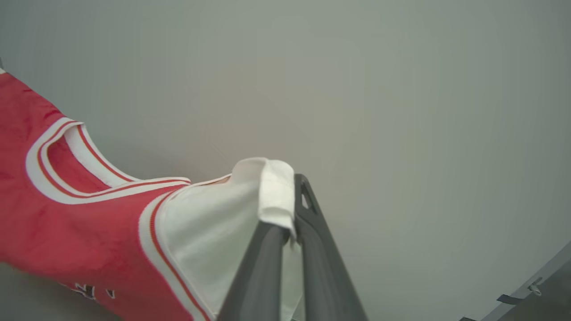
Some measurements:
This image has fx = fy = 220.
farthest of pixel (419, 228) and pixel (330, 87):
Pixel (419, 228).
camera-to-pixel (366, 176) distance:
35.2 cm.
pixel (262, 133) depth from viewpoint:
36.7 cm.
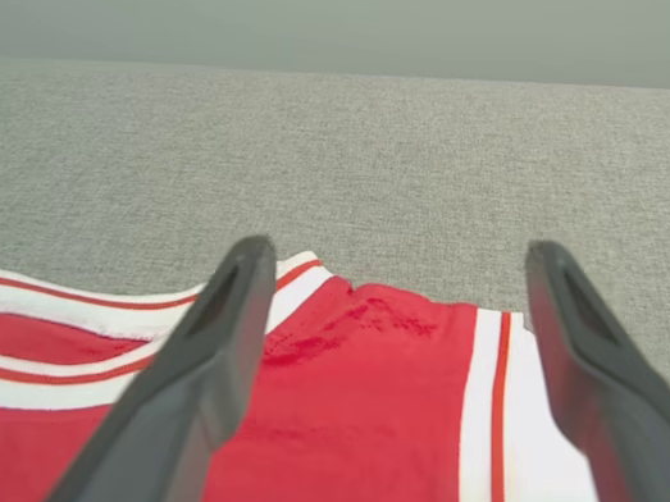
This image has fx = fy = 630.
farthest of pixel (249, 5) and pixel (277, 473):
Pixel (249, 5).
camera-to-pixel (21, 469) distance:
18.6 cm.
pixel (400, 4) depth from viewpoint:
56.7 cm.
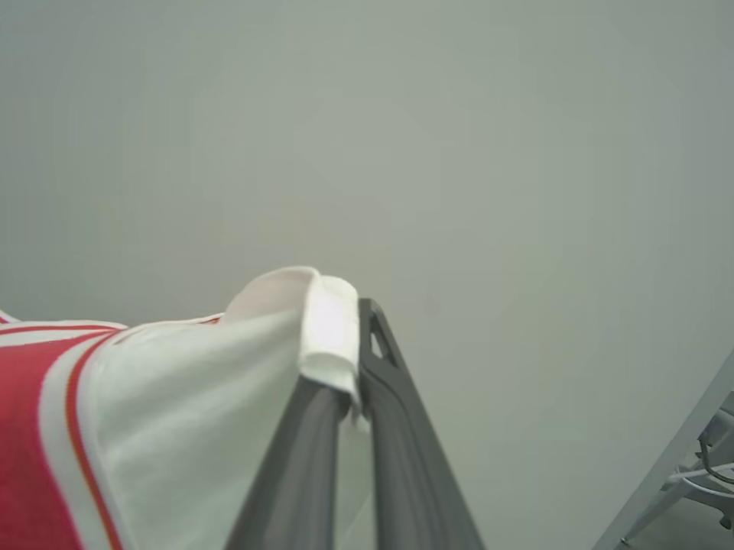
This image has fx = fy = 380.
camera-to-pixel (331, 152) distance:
41.0 cm.
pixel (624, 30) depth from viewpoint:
35.0 cm.
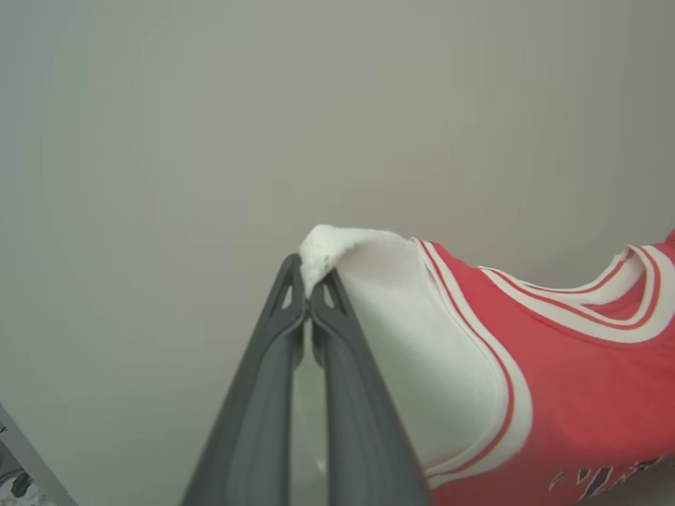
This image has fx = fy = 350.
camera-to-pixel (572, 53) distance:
38.5 cm.
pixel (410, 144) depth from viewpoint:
36.5 cm.
